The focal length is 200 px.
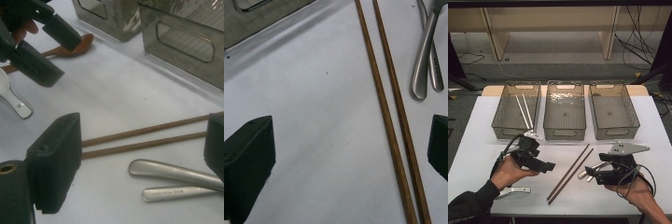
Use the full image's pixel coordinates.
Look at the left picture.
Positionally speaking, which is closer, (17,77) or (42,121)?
(42,121)

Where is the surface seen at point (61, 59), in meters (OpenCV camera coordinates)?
(-0.086, -0.090, 0.350)

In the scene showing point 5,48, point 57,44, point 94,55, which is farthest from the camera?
point 57,44

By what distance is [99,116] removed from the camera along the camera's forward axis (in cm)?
26.0

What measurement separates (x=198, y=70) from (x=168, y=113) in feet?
0.228

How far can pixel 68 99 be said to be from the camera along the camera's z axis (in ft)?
0.954

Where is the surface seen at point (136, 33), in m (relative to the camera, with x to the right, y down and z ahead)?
(0.043, -0.135, 0.344)

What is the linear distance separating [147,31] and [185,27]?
0.066 metres

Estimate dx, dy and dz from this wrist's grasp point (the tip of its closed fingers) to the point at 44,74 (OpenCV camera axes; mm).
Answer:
(-74, -39, 68)

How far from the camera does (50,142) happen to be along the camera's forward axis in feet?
0.240

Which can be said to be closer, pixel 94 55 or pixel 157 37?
pixel 157 37

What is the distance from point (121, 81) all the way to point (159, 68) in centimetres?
5.7

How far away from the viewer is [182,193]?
182 millimetres

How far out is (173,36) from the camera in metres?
0.301

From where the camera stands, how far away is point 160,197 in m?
0.186

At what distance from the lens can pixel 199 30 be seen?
0.689ft

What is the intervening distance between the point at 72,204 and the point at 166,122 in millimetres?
134

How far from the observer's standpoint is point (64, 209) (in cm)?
20.2

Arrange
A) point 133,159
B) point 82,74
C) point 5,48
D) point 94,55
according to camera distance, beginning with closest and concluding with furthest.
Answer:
1. point 5,48
2. point 133,159
3. point 82,74
4. point 94,55

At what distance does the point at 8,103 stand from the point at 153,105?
0.215m

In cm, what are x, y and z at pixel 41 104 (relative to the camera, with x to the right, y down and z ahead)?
(-10.0, -1.0, 29.6)

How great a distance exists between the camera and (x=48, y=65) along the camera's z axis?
0.177m

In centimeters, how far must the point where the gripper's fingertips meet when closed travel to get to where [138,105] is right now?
14.8

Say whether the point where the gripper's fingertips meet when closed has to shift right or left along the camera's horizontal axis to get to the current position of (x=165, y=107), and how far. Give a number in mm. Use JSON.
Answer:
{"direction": "right", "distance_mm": 50}

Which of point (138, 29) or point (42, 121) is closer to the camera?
point (42, 121)

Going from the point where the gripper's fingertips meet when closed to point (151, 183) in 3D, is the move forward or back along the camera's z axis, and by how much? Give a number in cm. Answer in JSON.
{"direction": "forward", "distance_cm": 8.6}

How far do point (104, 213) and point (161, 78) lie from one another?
18.2cm
